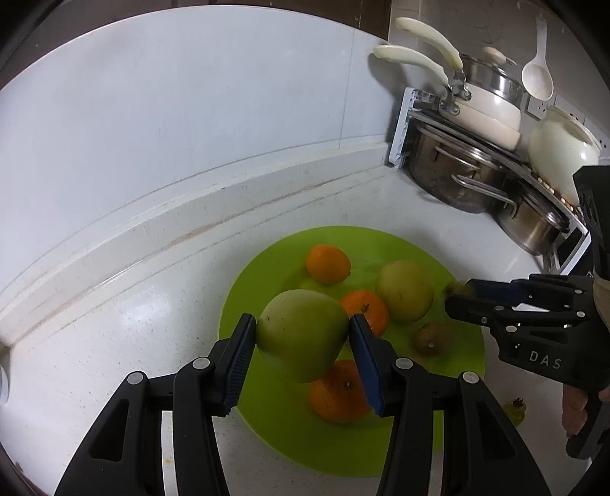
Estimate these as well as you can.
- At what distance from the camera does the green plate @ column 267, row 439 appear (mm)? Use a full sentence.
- The green plate @ column 267, row 439 appears at a camera distance of 105 mm.
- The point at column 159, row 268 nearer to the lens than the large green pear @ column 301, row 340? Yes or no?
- No
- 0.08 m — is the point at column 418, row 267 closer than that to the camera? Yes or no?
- No
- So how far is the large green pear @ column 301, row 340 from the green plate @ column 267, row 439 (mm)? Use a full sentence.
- In the real scene, the large green pear @ column 301, row 340 and the green plate @ column 267, row 439 are separated by 72 mm, point to point.
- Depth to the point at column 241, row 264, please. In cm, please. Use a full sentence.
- Along the camera's viewing axis, the point at column 241, row 264 is 22.4 cm out.
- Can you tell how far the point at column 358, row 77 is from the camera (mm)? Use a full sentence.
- From the lens, the point at column 358, row 77 is about 260 mm away.
